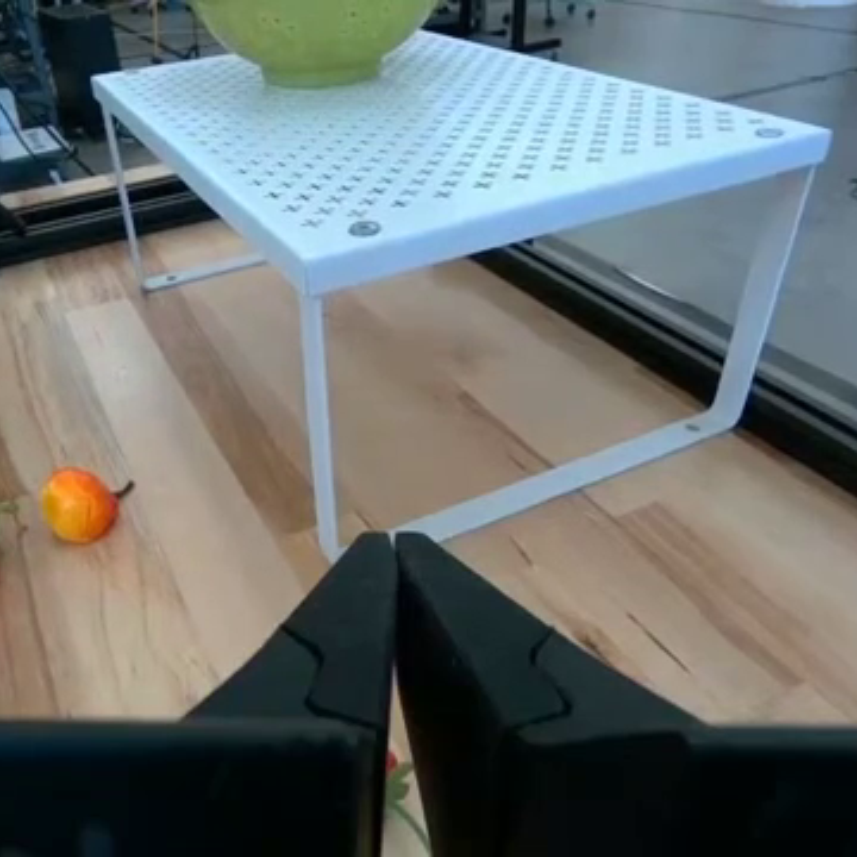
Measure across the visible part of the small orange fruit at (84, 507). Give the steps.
Actual size ≈ 3.2 cm
Opposite edges: (41, 495), (114, 516)
Apparent size = √((114 − 41)² + (516 − 495)²) = 76 px
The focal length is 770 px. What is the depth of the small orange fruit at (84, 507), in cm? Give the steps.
Depth = focal length × actual size / apparent size = 770 × 3.2 / 76 = 32.4 cm
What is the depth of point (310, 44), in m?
0.371
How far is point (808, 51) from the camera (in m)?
4.355
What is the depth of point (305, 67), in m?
0.388
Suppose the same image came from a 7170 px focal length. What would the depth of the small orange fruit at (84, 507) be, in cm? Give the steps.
Depth = focal length × actual size / apparent size = 7170 × 3.2 / 76 = 301.9 cm
